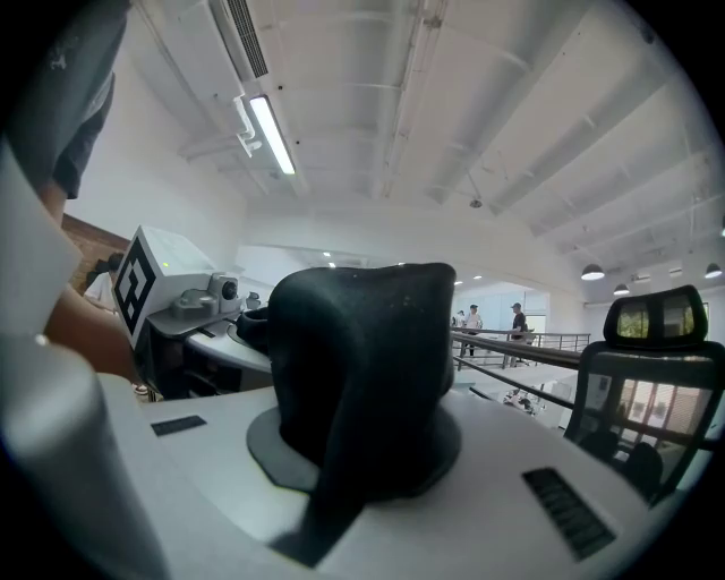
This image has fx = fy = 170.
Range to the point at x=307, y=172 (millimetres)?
2769
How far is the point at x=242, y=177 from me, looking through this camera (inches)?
101.8
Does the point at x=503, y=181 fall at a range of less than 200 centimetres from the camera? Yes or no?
No.
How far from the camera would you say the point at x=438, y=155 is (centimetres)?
226.1
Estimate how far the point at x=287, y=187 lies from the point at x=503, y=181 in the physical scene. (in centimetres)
436.2
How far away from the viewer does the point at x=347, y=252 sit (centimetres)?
332.5
